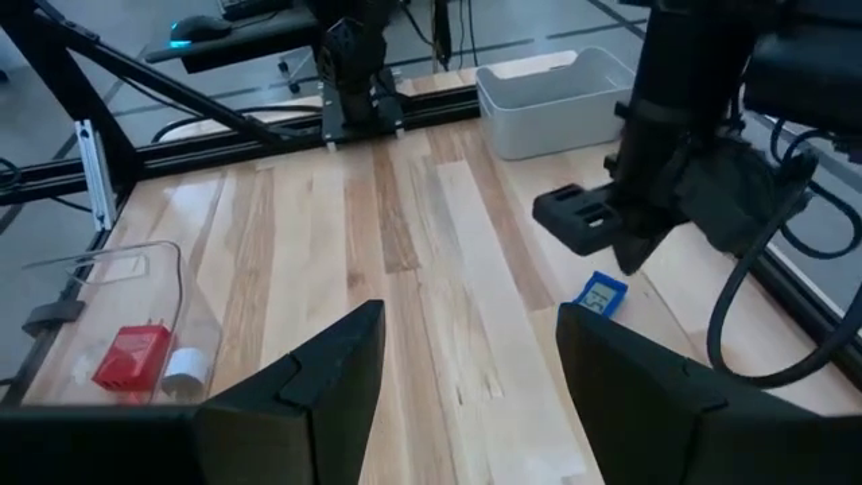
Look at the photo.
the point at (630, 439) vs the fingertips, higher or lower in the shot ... lower
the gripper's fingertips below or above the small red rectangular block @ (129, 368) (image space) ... above
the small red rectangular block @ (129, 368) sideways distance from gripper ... 28.4 cm left
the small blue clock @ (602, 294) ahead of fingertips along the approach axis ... 28.1 cm
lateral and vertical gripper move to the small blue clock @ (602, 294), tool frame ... 15.4 cm right, 13.5 cm down
